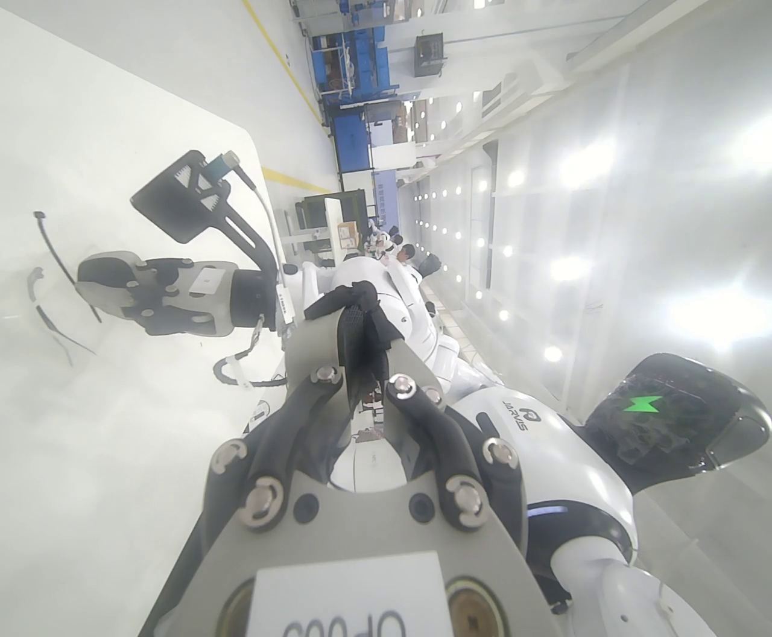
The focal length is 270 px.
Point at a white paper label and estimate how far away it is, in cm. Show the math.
Pixel: (395, 596)
Edge pixels: (253, 594), (444, 594)
Apparent size = 444 − 253 = 191 px
Real size ≈ 3.4 cm
Depth = focal length × real size / apparent size = 270 × 3.4 / 191 = 4.8 cm
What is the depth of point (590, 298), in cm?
423.6
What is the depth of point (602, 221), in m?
3.974
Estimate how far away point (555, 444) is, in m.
0.447
